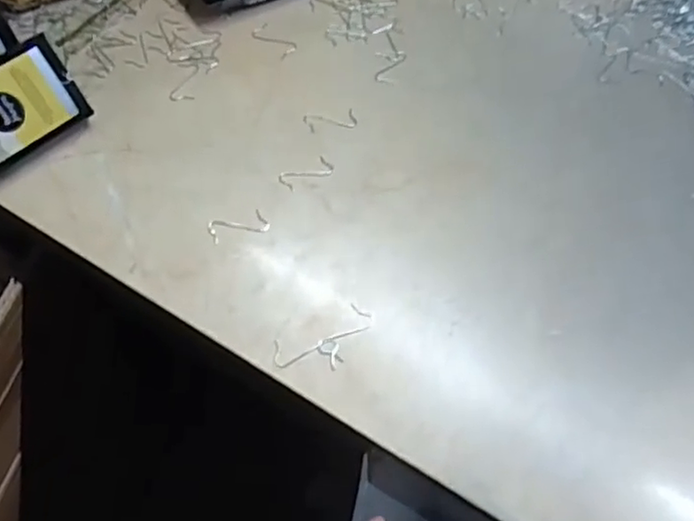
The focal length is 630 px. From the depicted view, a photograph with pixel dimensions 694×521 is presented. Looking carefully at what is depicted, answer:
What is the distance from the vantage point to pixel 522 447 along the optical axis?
1.103 feet

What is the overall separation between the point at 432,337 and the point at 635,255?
148 millimetres

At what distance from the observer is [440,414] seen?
1.107 ft

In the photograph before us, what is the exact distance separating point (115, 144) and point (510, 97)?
27.5 centimetres

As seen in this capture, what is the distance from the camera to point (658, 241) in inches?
16.25

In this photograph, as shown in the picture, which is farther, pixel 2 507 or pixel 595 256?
pixel 2 507

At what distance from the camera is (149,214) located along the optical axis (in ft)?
1.23

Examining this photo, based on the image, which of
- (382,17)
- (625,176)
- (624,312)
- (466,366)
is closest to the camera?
(466,366)

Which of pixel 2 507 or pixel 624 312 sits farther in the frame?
pixel 2 507

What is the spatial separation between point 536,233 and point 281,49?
0.22 m

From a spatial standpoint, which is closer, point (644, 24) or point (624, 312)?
point (624, 312)

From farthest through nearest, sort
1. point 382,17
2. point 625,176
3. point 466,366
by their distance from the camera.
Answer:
point 382,17, point 625,176, point 466,366

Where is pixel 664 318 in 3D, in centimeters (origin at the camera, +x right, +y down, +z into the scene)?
(18.9, 3.4, 39.1)

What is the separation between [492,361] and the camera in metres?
0.36

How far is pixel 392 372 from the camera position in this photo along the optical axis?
0.34 m

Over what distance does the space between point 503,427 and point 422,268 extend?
0.10 m

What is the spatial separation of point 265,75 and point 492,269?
20.6 cm

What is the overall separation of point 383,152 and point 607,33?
0.23 m

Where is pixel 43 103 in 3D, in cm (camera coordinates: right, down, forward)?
(-18.3, -9.5, 36.5)

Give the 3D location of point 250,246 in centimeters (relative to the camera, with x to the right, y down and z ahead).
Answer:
(-5.8, -0.8, 37.1)

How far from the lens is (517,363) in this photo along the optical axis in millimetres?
359

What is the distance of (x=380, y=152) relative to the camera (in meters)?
0.42

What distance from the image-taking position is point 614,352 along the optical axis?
376mm
